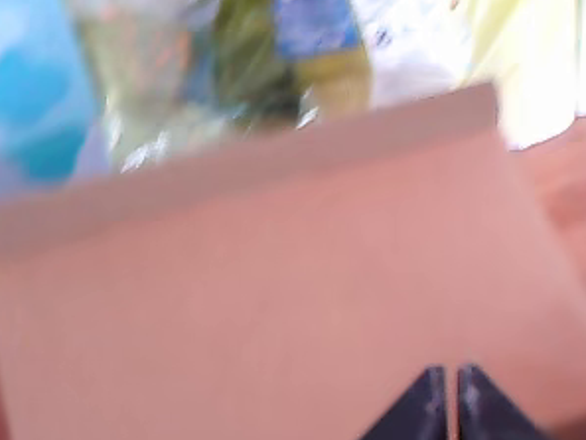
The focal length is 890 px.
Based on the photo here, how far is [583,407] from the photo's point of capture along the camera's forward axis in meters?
0.337

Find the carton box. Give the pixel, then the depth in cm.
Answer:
(271,308), 36.0 cm

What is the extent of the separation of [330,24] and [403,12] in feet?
0.155

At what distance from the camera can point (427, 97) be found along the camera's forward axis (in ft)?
1.260

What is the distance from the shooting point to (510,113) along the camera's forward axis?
0.663m

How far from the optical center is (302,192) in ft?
1.258

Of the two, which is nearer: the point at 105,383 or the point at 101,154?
the point at 105,383

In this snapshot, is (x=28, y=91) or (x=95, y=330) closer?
(x=95, y=330)

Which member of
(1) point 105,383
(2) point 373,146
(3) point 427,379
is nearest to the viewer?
(3) point 427,379

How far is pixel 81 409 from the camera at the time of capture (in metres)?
0.344

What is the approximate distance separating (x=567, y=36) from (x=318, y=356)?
0.406 metres

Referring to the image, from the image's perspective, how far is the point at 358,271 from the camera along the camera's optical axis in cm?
36.7

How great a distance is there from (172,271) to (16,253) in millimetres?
60

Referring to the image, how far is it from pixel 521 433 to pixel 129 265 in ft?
0.919

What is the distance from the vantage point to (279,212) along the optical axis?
0.379 metres

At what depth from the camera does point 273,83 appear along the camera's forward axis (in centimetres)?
58.4

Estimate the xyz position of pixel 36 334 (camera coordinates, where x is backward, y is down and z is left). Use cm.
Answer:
(-35.8, 4.3, 9.6)

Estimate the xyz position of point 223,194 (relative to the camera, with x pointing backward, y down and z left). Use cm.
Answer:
(-38.1, -1.1, 2.8)
